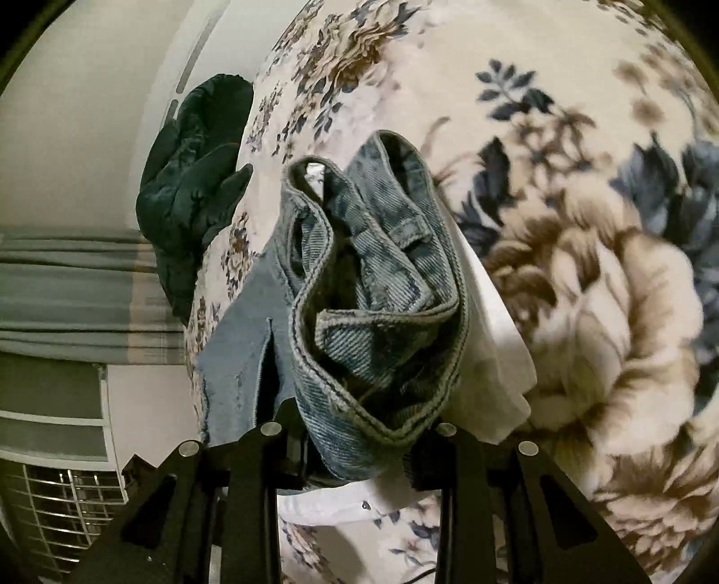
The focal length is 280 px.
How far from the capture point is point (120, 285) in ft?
3.760

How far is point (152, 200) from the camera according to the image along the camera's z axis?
62.0 centimetres

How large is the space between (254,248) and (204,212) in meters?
0.339

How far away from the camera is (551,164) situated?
0.095m

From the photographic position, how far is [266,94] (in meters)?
0.487

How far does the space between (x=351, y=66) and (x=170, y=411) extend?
1.529 meters

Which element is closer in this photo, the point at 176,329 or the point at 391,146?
the point at 391,146

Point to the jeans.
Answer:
(372, 314)

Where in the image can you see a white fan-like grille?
[59, 502]

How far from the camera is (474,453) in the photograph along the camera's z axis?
2.43 inches

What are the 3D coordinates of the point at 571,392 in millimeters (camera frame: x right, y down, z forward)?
(94, 39, 89)

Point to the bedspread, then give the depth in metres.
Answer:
[584,292], 0.087 metres

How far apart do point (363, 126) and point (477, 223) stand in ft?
0.486

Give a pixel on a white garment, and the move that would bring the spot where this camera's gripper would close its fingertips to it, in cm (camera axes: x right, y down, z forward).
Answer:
(489, 359), offset (5.3, -1.3, -2.7)

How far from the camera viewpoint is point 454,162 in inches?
5.45

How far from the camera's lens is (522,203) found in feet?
0.358

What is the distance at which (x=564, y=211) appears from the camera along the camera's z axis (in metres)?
0.093

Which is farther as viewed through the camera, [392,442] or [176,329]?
[176,329]

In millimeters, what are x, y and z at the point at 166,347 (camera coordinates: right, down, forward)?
(-988, 230, 1172)

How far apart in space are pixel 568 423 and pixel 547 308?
0.054 meters

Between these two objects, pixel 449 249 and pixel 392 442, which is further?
pixel 449 249
